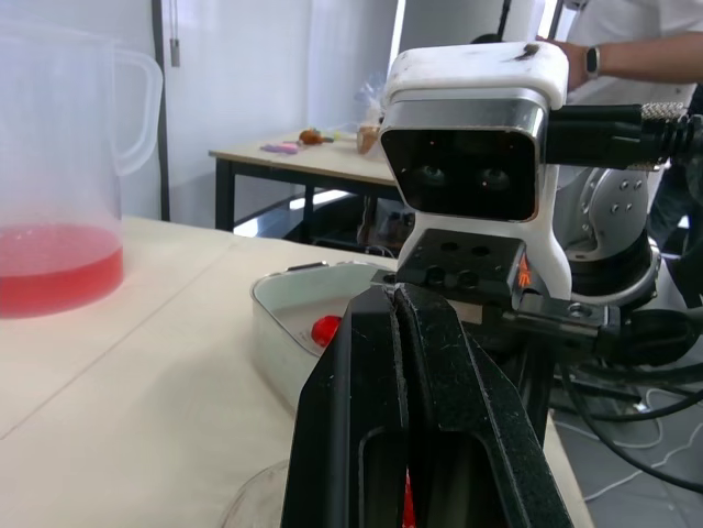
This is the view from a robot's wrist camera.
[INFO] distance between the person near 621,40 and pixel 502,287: 42.4 in
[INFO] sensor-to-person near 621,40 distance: 36.1 in
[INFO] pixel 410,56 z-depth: 4.6 in
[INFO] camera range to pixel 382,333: 2.8 in
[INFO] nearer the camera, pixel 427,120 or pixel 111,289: Pixel 427,120
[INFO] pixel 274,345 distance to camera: 13.3 in
